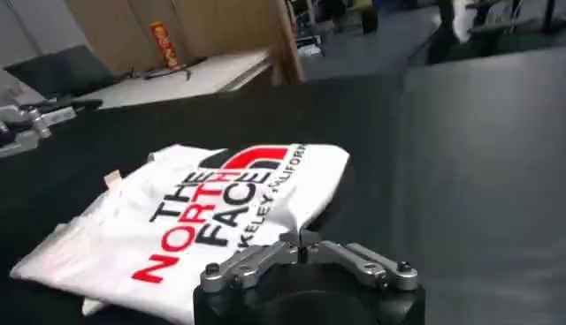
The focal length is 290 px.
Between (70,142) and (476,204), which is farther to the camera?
(70,142)

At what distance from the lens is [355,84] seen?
0.554 meters

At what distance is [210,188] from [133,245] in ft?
0.292

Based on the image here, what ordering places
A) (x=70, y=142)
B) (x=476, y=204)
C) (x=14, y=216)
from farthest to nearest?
(x=70, y=142) > (x=14, y=216) > (x=476, y=204)

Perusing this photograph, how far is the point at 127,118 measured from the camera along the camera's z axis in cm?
79.0

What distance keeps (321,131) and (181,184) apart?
0.210m

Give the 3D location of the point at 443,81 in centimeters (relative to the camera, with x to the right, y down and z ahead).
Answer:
(25.3, -13.4, 45.5)

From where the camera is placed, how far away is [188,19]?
146.3 centimetres

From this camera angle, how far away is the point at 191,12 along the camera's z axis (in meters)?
1.439

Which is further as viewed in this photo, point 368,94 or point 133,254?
point 368,94

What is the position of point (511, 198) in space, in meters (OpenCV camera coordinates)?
(0.185, 0.026, 0.232)

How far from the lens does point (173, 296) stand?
211mm

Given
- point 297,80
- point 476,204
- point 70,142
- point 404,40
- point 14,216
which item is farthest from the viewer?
point 404,40

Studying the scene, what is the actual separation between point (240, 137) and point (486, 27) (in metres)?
1.173

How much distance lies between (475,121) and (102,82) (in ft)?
5.486

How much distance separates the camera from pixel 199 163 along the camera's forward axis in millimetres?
368

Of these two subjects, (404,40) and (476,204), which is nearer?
(476,204)

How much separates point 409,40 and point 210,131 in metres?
4.073

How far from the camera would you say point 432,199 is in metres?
0.254

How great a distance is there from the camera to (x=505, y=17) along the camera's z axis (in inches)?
64.59

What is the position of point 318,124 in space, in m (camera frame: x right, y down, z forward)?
(0.052, -0.065, 0.448)

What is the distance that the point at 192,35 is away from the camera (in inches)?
59.38

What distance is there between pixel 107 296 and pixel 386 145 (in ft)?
1.047
